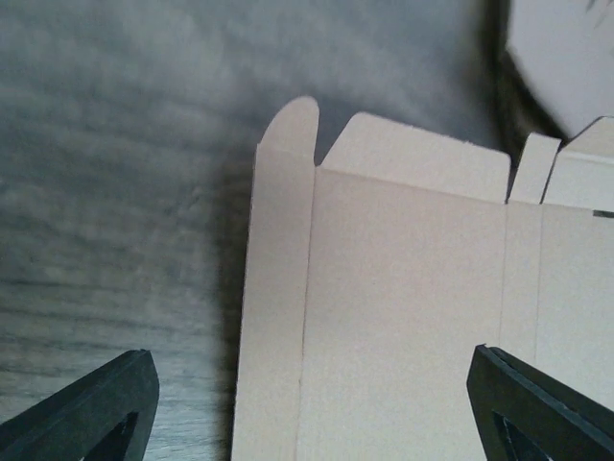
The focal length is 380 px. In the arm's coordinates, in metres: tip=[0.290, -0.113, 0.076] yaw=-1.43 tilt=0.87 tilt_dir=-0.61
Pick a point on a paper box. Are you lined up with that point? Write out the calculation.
Paper box: pixel (395, 258)
Spot straight below the gripper: (203, 344)
Gap right in the picture ≈ 0.097 m
Gap up in the picture ≈ 0.038 m
Picture right, in the arm's axes = (cos(yaw), sin(yaw)) = (cos(-1.43), sin(-1.43)) = (0.140, -0.990)
Picture up, in the arm's axes = (-sin(yaw), cos(yaw)) = (0.990, 0.140)
Move = gap right · picture right + gap up · picture up = 0.097 · (0.140, -0.990) + 0.038 · (0.990, 0.140) = (0.051, -0.091) m
Goal = tip + move = (0.290, -0.113) + (0.051, -0.091) = (0.341, -0.204) m
Distance to move = √(0.051² + (-0.091)²) = 0.104 m
Lined up (within 0.02 m)? 0.104 ≥ 0.02, so no
